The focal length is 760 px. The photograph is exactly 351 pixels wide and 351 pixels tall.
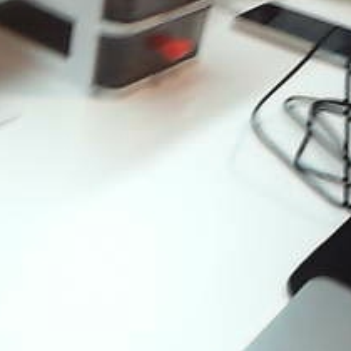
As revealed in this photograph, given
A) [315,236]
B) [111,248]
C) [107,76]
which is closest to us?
[111,248]

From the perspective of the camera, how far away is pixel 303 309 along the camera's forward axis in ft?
1.154

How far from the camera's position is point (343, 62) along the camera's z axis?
2.176 ft

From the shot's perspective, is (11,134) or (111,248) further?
(11,134)

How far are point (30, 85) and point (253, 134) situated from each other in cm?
16.0

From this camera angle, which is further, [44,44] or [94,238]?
[44,44]

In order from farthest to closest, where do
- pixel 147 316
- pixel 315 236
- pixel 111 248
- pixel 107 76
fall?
1. pixel 107 76
2. pixel 315 236
3. pixel 111 248
4. pixel 147 316

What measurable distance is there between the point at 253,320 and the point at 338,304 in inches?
1.58

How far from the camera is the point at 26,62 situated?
1.852ft

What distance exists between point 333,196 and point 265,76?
170 millimetres

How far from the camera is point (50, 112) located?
1.663 ft

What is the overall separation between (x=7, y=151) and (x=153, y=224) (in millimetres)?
105

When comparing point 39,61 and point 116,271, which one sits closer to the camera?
point 116,271

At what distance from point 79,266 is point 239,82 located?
0.273 meters

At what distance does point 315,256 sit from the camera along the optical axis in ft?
1.354

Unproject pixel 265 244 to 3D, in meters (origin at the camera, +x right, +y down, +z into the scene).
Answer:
(0.049, 0.038, 0.426)

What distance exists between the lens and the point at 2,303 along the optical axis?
0.344 m

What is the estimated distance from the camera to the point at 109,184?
1.464 feet

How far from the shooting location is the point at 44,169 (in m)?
0.446

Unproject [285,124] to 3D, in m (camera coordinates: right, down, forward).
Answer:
(0.078, -0.036, 0.557)

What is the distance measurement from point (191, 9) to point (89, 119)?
0.409ft

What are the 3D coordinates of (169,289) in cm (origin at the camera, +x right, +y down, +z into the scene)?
(-0.3, 5.7, 37.7)

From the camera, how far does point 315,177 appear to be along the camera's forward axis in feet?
1.634
